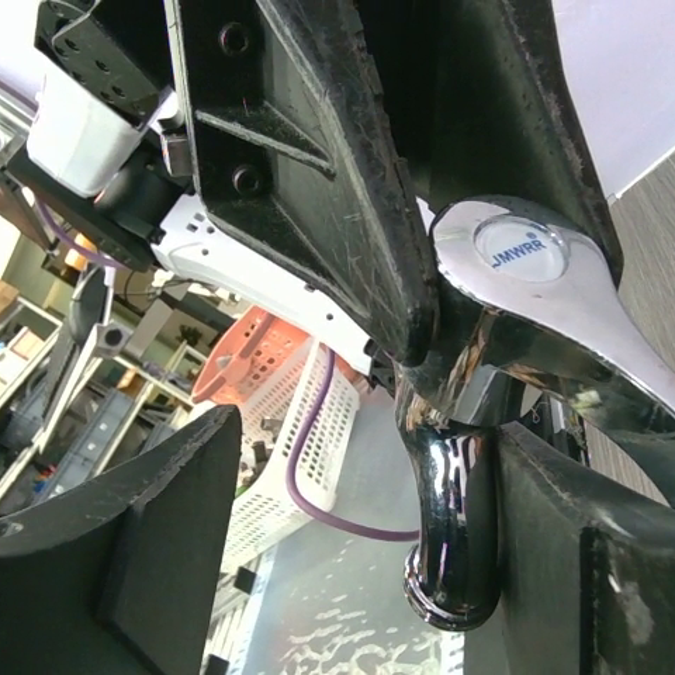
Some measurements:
How far away from the viewer does the chrome faucet @ <540, 331> sit?
Roughly 8.6 cm.
How big is the sideways gap from the hand to the chrome faucet @ <540, 331>, and which way?
Right: 2.8 cm.
